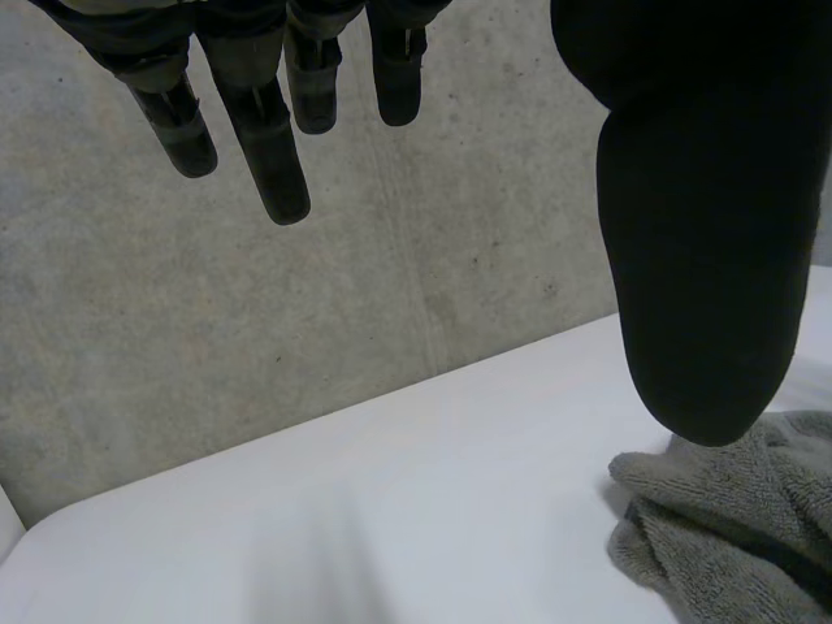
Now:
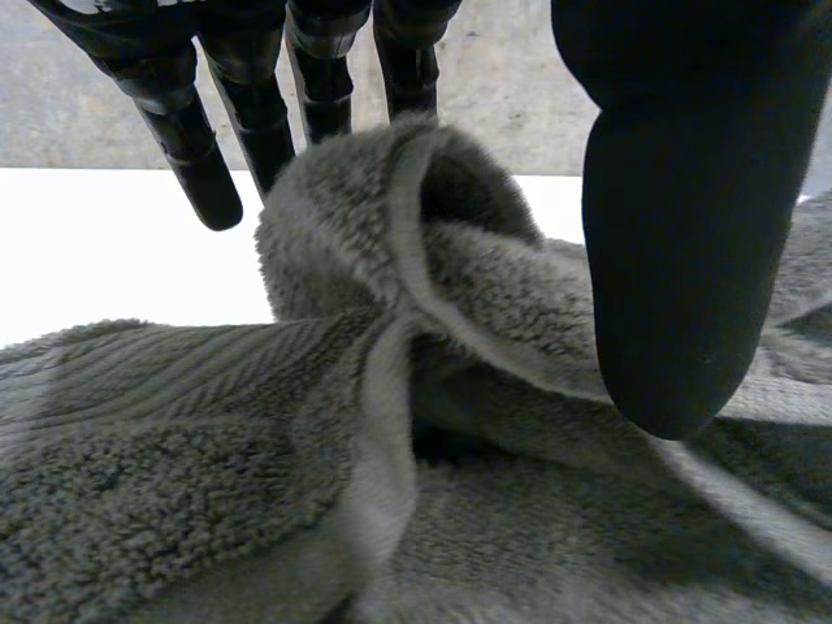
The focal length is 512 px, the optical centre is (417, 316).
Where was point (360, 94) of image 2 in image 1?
[422, 318]
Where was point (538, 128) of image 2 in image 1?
[570, 288]
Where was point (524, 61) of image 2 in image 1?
[542, 247]
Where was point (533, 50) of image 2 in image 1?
[546, 236]
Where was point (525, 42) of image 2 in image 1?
[538, 233]
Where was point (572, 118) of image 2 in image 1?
[594, 272]
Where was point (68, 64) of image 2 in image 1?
[209, 377]
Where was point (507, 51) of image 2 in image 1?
[526, 245]
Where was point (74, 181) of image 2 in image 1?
[232, 464]
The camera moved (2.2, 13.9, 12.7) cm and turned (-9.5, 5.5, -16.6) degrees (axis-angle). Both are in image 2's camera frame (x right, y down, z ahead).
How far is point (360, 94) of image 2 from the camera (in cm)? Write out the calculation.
Match in image 1: (422, 318)
Lens distortion: small
Without the rotation = (422, 318) rotated by (9.5, -5.5, 16.6) degrees = (385, 228)
Disparity in y = 228 - 94 = 134 px
Pixels from centre = 228 - 316 = -88 px
Depth = (focal length * move down - pixels from centre * move ahead) / disparity = (512 * 13.9 - (-88) * 12.7) / 134 = (7116.8 - (-1117.6)) / 134 = 8234.4 / 134 = 61.5 cm
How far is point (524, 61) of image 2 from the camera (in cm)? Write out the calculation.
Match in image 1: (542, 247)
Lens distortion: small
Without the rotation = (542, 247) rotated by (9.5, -5.5, 16.6) degrees = (521, 194)
Disparity in y = 194 - 61 = 133 px
Pixels from centre = 194 - 316 = -122 px
Depth = (focal length * move down - pixels from centre * move ahead) / disparity = (512 * 13.9 - (-122) * 12.7) / 133 = (7116.8 - (-1549.4)) / 133 = 8666.2 / 133 = 65.2 cm
